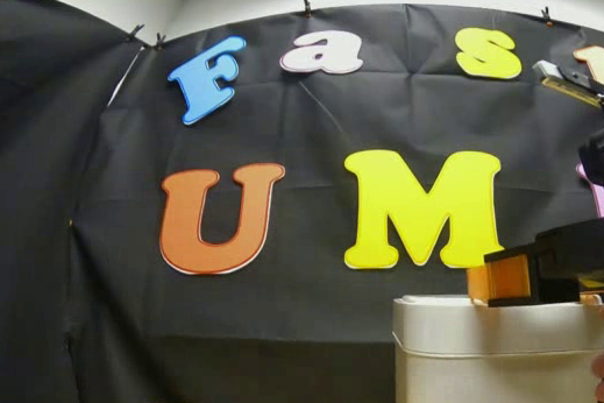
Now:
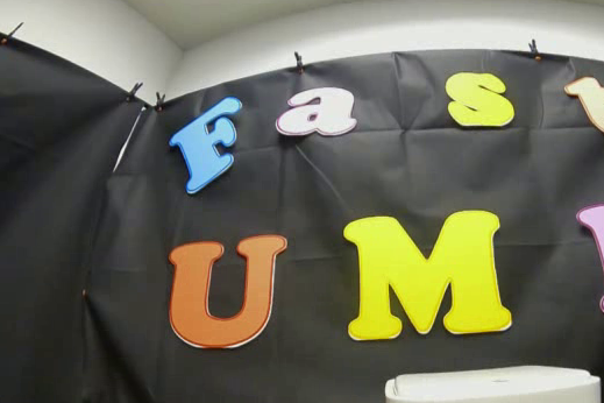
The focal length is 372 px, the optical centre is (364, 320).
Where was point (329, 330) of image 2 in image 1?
[325, 257]
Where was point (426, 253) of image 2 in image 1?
[427, 187]
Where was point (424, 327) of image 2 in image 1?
[420, 259]
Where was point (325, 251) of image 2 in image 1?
[324, 179]
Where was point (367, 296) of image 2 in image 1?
[365, 225]
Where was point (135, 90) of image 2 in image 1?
[135, 31]
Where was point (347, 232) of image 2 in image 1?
[348, 163]
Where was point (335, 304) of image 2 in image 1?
[332, 232]
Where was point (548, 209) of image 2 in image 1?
[549, 158]
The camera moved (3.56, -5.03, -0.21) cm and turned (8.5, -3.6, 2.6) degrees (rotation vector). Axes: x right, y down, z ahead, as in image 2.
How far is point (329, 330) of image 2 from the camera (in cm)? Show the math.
In image 1: (325, 257)
Lens distortion: too large to triangulate
Depth by eye ≈ 77.9 cm
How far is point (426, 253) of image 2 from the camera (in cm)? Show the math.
In image 1: (427, 187)
Lens distortion: too large to triangulate
Depth by eye ≈ 78.9 cm
